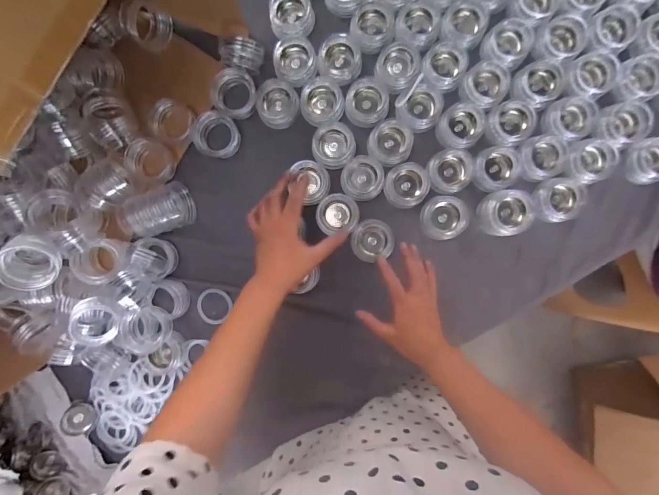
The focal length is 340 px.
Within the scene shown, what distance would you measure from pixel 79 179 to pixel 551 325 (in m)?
1.31

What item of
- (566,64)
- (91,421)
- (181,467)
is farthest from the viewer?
(91,421)

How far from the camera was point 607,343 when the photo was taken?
1.03 meters

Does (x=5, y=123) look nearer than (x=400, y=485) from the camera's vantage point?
No

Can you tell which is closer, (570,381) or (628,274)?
(628,274)

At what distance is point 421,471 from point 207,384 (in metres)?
0.21

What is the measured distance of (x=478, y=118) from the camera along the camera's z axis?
48.1 cm

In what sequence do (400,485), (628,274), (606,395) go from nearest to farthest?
(400,485) < (628,274) < (606,395)

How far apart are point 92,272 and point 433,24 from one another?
2.058 ft

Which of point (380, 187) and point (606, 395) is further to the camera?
point (606, 395)

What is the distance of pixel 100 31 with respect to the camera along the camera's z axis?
1.504 feet

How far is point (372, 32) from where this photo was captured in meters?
0.50

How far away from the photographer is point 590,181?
0.48 meters

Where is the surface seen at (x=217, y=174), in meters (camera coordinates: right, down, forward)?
(-0.184, -0.120, 0.549)

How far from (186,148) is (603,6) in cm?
63.5

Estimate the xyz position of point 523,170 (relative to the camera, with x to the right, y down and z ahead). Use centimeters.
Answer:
(27.7, -11.0, 47.9)

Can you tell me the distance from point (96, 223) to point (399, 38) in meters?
0.52

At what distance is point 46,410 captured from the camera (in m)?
0.53

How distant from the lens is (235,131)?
509mm

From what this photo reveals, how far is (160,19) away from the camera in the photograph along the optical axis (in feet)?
1.61

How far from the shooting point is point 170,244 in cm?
52.0

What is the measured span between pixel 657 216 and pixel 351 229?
1.460 feet

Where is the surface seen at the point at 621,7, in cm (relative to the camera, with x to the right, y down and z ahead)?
(39.7, -32.7, 45.7)
